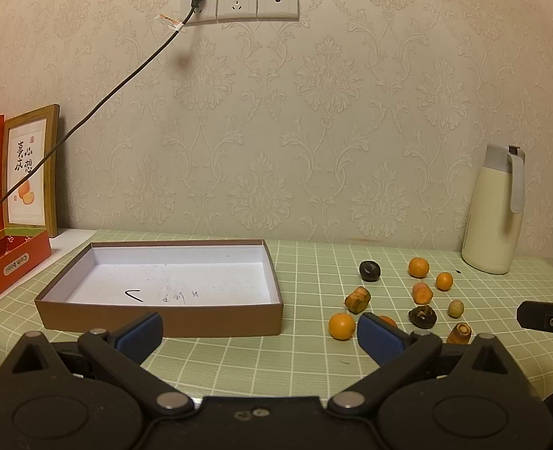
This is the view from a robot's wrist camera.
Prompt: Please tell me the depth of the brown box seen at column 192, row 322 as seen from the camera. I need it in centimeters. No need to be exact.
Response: 33 centimeters.

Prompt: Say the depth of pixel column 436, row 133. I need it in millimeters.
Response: 590 millimeters.

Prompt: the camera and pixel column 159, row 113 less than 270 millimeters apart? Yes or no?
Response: No.

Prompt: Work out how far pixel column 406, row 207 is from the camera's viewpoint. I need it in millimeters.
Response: 647 millimeters.

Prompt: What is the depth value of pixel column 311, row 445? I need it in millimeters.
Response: 45 millimeters.

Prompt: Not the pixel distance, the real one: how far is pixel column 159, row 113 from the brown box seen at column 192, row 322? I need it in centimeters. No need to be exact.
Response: 50 centimeters.

